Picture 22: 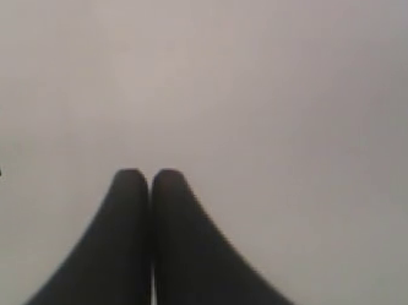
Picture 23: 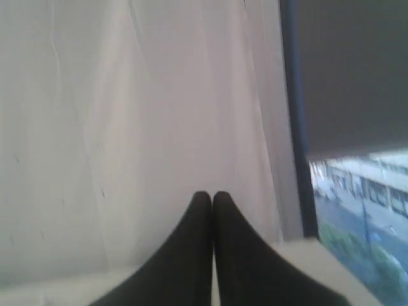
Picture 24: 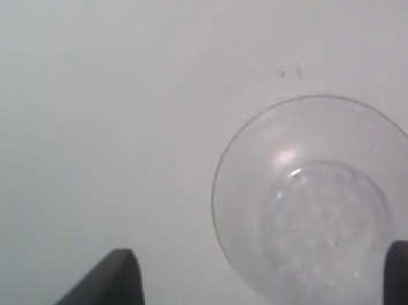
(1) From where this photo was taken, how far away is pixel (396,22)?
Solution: about 24.0 cm
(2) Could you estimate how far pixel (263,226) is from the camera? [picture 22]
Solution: about 32.9 cm
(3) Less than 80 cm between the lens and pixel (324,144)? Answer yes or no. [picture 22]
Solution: yes
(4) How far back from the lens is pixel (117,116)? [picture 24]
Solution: about 26.2 cm
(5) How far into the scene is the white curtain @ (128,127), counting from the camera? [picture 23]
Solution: about 67.6 cm
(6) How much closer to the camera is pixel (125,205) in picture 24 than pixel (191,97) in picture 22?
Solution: 14.0 cm
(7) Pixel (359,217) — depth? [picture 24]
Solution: about 24.8 cm
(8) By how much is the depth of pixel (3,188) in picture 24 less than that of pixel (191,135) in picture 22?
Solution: 10.5 cm
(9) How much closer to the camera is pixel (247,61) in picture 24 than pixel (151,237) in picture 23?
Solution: 44.7 cm
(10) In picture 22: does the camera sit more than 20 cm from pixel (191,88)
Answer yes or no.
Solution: yes
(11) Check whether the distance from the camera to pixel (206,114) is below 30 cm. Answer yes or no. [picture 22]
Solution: no
